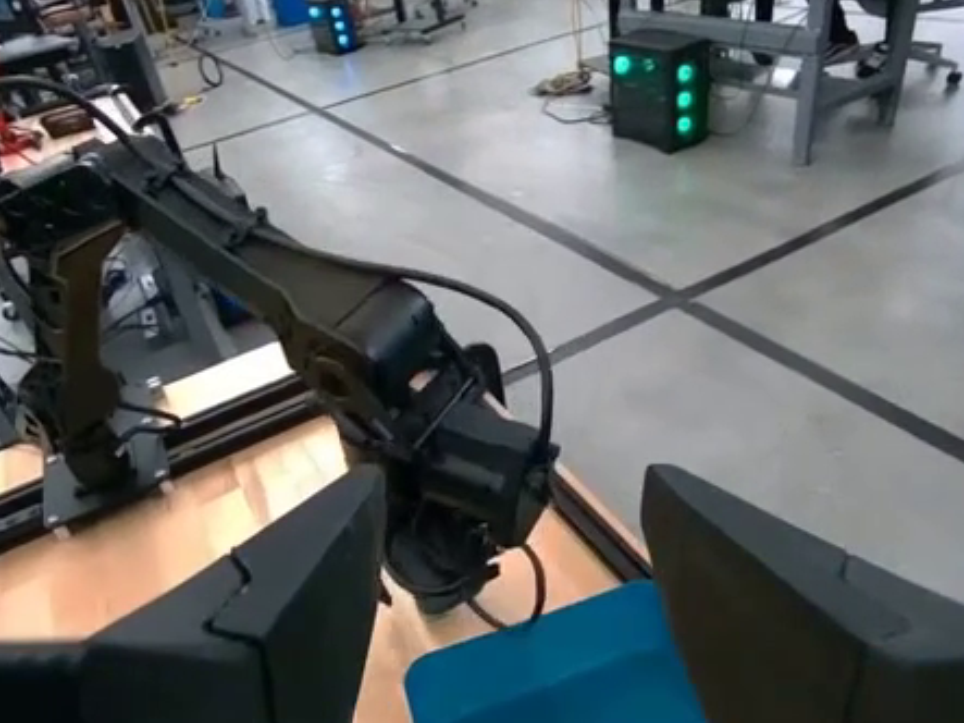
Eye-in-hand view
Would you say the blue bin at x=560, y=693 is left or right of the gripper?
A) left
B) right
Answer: B)
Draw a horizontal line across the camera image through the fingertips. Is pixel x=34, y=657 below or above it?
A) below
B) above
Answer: A)
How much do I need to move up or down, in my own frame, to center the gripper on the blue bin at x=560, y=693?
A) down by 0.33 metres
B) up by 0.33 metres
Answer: A)
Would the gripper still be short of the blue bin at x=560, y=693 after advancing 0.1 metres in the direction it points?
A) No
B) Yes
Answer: B)
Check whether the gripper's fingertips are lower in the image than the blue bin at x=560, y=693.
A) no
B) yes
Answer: A)
